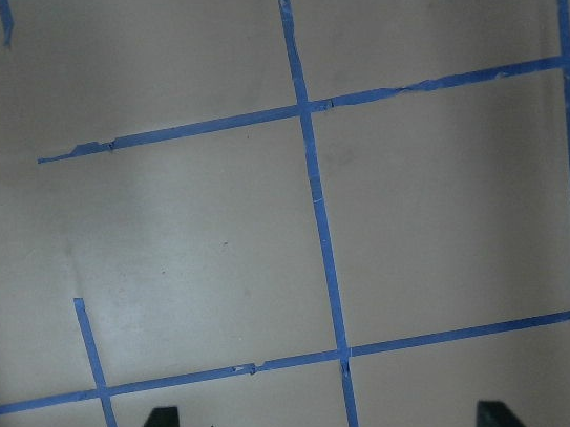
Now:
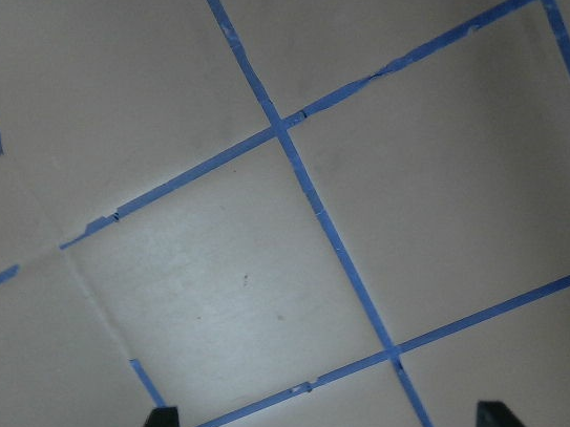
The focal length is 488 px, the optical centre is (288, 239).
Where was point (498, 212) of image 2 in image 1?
[475, 246]
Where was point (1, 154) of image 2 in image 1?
[6, 46]
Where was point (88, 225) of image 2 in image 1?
[78, 146]
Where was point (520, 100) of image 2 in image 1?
[522, 151]
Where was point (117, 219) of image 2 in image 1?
[110, 149]
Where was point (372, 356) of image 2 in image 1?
[323, 352]
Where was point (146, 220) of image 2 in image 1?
[141, 159]
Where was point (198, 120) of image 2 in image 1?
[228, 76]
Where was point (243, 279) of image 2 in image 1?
[221, 245]
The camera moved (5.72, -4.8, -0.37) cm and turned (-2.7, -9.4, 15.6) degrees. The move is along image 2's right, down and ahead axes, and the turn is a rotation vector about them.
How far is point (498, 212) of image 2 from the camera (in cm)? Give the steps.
Same point in image 1: (475, 246)
Lens distortion: small
Corrected for the turn = (475, 246) rotated by (2.7, 9.4, -15.6) degrees = (565, 157)
Shift in x = 565 − 498 = 67 px
Pixels from centre = 565 − 288 = 277 px
Depth = (focal length × move right − pixels from centre × move ahead) / shift = (488 × 5.72 − 277 × (-0.37)) / 67 = (2791.36 − (-102.49)) / 67 = 2893.85 / 67 = 43.2 cm
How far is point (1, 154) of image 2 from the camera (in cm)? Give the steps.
Same point in image 1: (6, 46)
Lens distortion: small
Corrected for the turn = (6, 46) rotated by (2.7, 9.4, -15.6) degrees = (60, 104)
Shift in x = 60 − 1 = 59 px
Pixels from centre = 60 − 288 = -228 px
Depth = (focal length × move right − pixels from centre × move ahead) / shift = (488 × 5.72 − (-228) × (-0.37)) / 59 = (2791.36 − 84.36) / 59 = 2707 / 59 = 45.9 cm
